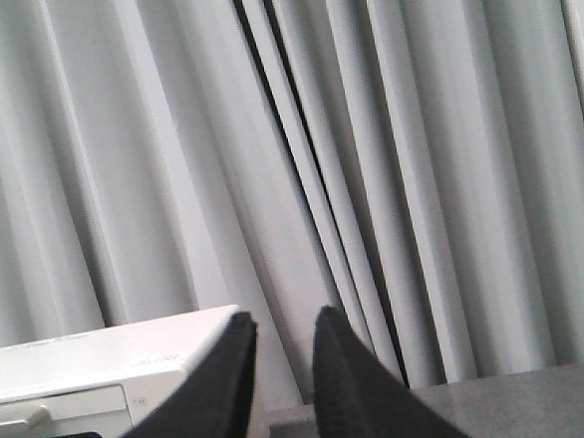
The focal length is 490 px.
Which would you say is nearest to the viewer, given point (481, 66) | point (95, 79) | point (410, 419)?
point (410, 419)

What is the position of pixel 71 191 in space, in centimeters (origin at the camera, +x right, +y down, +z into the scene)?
(-37.8, -4.7, 83.8)

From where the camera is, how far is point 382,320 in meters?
0.756

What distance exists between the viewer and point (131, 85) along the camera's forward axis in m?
0.797

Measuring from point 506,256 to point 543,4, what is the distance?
14.50 inches

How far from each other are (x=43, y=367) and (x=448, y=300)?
546mm

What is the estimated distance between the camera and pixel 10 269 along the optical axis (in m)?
0.869

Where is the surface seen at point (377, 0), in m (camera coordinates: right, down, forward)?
(0.128, -0.329, 0.735)

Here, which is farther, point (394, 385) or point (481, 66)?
point (481, 66)

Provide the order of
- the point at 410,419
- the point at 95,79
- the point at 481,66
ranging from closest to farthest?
the point at 410,419 < the point at 481,66 < the point at 95,79

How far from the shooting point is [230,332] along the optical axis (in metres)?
0.100

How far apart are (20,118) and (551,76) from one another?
2.705 feet

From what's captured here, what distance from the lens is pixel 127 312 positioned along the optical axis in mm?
798

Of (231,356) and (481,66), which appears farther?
(481,66)

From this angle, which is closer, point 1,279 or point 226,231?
point 226,231

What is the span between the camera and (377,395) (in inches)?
3.00

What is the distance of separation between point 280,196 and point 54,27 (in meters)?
0.444

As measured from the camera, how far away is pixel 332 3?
741mm

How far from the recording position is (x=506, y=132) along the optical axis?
73.4 centimetres

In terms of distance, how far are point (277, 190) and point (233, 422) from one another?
0.722m

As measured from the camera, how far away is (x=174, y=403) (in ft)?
0.248

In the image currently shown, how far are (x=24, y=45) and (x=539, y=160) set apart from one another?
848 mm

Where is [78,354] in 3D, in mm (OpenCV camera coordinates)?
(-244, 155, 562)
